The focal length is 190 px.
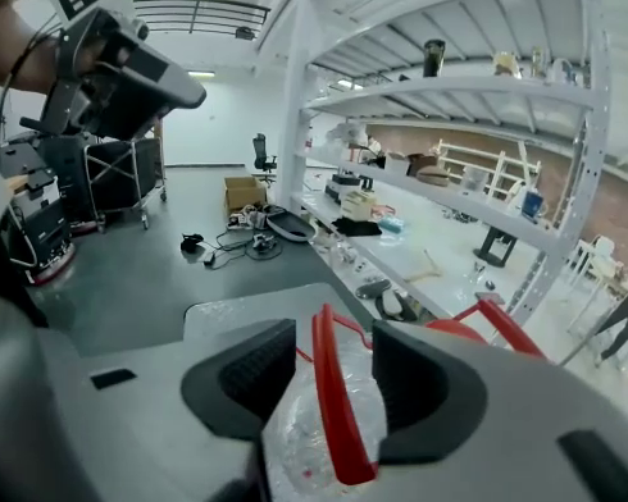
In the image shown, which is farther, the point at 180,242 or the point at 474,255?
the point at 474,255

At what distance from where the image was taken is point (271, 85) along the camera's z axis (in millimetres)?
4036

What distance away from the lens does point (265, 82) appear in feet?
12.977

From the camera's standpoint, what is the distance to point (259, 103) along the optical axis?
13.850 ft

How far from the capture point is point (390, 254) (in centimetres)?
101.2

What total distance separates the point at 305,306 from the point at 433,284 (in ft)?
1.956

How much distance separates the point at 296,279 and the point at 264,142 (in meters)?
4.155

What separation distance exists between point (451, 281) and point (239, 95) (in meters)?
5.808

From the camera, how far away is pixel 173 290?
3.366 ft

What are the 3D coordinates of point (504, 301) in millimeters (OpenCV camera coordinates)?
(919, 278, 691)

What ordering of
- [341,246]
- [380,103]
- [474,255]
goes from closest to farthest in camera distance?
[380,103], [341,246], [474,255]

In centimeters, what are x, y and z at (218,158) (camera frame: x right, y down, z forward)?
(-263.7, -245.2, 463.3)

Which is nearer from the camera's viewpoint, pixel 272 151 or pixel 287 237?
pixel 287 237

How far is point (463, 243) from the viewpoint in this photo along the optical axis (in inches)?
106.97

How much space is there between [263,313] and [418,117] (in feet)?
5.172

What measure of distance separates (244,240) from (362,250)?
3.317 feet

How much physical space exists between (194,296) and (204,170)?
4.173 meters

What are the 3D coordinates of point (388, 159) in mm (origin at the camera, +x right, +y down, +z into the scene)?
(364, -445, 833)

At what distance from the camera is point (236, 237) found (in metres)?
1.625

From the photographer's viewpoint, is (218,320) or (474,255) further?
(474,255)

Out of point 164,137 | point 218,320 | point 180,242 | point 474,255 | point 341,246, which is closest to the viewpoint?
point 218,320

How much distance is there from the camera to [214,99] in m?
3.755

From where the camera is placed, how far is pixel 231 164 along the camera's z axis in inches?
191.42
